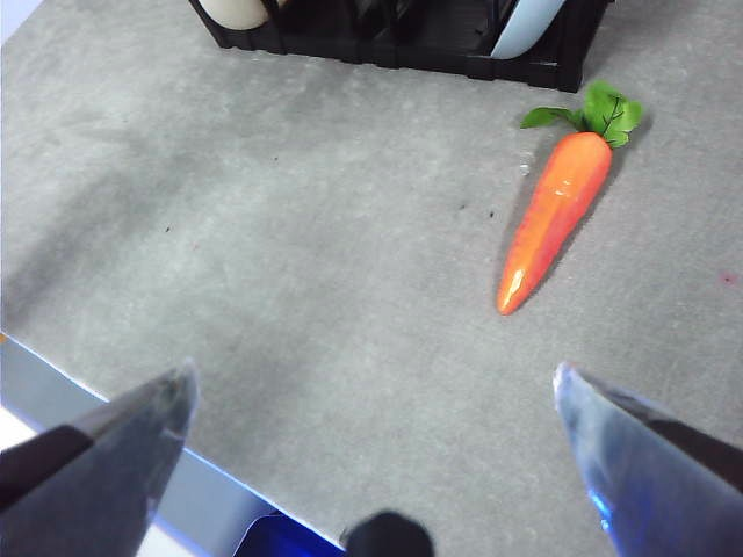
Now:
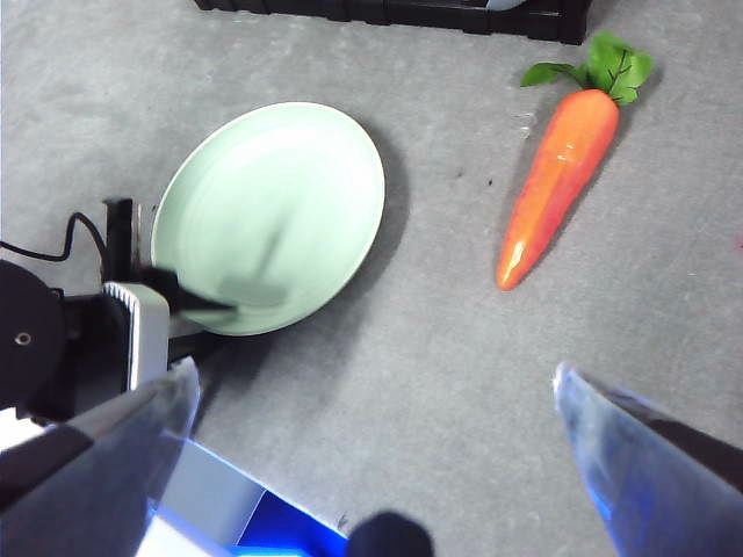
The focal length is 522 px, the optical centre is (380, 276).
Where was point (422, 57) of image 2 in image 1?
[428, 98]
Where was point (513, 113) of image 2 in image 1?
[514, 151]
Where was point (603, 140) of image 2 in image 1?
[597, 179]
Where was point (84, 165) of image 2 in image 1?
[100, 187]
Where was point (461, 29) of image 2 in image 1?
[466, 75]
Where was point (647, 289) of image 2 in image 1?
[638, 317]
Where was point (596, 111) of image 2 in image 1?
[590, 153]
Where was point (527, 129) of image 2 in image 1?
[526, 167]
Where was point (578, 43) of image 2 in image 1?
[575, 91]
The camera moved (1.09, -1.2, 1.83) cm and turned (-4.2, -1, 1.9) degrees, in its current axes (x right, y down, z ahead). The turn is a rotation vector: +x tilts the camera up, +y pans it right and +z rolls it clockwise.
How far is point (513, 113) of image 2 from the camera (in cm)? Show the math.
In image 1: (514, 151)
Lens distortion: small
Without the rotation = (514, 151) rotated by (4.2, 1, -1.9) degrees = (522, 104)
Disparity in x = 522 - 513 = 9 px, too small to triangulate
Estimated depth ≈ 39.2 cm
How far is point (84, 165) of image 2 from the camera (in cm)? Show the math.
In image 1: (100, 187)
Lens distortion: small
Without the rotation = (100, 187) rotated by (4.2, 1, -1.9) degrees = (104, 157)
Disparity in x = 104 - 84 = 20 px
Pixels from centre = 104 - 380 = -276 px
Depth = (focal length · move right - pixels from centre · move ahead) / disparity = (522 · 1.09 - (-276) · 1.83) / 20 = (568.98 - (-505.08)) / 20 = 1074.06 / 20 = 53.7 cm
